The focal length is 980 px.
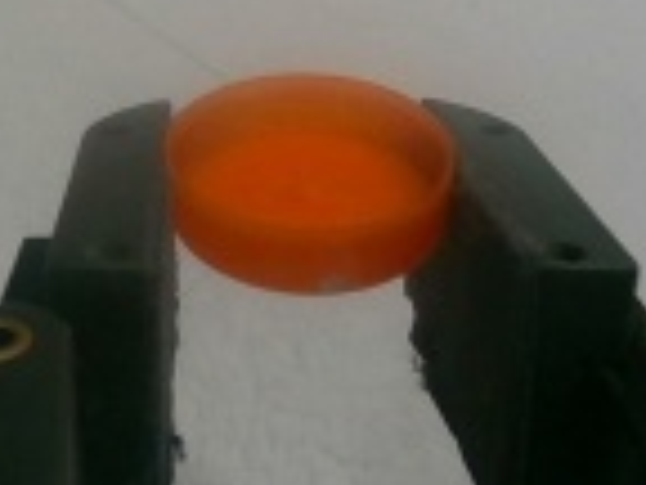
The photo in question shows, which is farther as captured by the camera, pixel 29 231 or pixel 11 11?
pixel 11 11

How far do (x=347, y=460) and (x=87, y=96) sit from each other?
87mm

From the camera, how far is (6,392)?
0.063 metres

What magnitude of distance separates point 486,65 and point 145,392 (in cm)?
15.8

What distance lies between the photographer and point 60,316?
7.1 cm

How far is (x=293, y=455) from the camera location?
155 millimetres

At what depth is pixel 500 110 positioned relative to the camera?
0.207 meters

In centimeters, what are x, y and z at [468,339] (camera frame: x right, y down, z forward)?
(1.2, 0.8, 8.7)

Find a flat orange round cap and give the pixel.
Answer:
(307, 186)

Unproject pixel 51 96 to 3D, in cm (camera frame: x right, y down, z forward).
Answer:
(-5.4, -2.9, 18.8)

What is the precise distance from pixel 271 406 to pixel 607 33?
0.406 feet

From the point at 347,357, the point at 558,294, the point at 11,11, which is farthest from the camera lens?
the point at 11,11

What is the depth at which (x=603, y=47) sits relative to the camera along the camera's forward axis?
224 millimetres

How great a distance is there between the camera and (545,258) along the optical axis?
76 millimetres

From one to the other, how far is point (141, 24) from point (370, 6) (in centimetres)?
5.2

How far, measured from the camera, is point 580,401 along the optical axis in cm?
7.9

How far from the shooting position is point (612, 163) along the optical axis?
0.666 feet

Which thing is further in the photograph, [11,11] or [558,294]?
[11,11]
